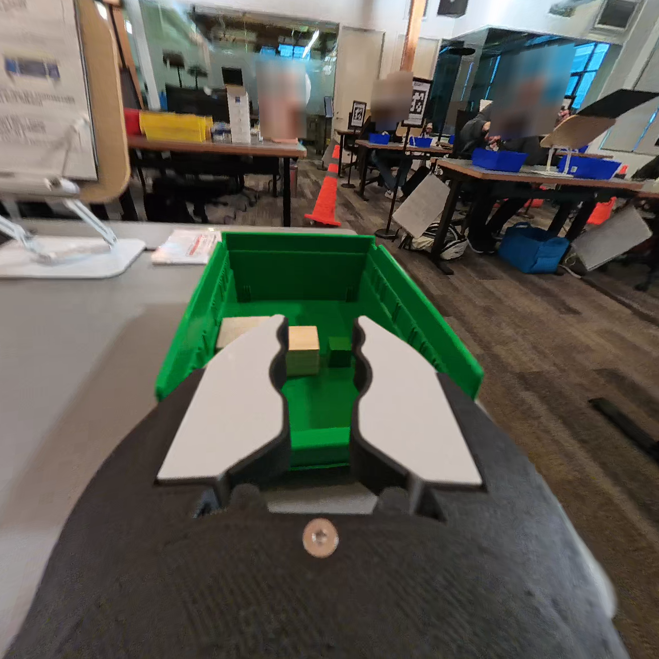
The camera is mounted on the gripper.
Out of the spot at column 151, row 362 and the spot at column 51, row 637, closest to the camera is the spot at column 51, row 637.
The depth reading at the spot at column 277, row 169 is 170.3 centimetres.
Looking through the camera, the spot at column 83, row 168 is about 37.5 centimetres away.
